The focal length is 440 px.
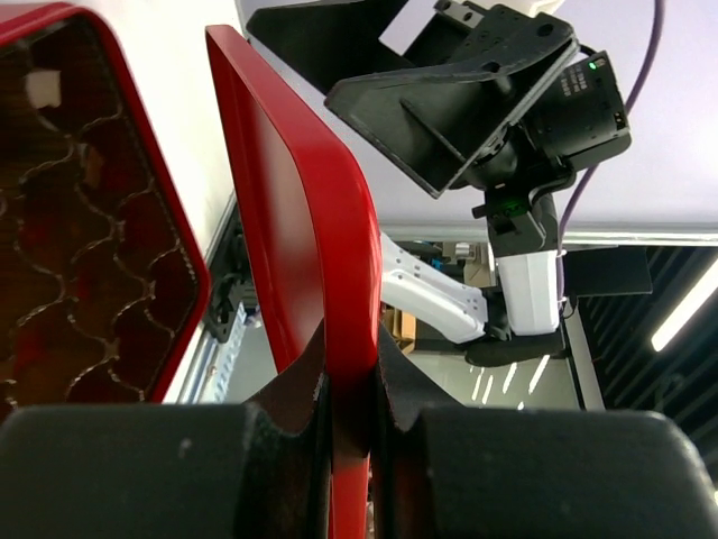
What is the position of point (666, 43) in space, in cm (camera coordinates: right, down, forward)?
(39.5, -29.4, 56.1)

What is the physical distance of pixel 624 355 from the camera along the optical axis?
12.266 ft

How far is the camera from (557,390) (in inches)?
152.37

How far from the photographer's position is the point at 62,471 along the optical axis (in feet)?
0.100

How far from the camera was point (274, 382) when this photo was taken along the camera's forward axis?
3.54 inches

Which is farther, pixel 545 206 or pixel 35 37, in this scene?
pixel 545 206

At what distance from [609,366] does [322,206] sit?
451.8 cm

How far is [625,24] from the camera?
1.815 feet

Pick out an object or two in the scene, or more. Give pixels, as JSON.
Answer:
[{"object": "brown gridded insert", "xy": [79, 258]}]

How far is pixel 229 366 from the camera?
49.0 centimetres

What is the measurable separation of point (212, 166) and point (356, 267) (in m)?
0.394

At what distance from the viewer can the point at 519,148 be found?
330 millimetres

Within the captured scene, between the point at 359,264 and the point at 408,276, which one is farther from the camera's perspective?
the point at 408,276

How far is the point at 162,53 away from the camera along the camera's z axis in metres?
0.345

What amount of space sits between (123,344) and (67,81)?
0.467 feet

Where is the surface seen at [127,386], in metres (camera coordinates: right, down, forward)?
(-0.130, 0.064, 0.243)

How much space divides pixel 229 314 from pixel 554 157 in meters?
0.346

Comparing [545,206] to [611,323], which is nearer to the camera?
[545,206]
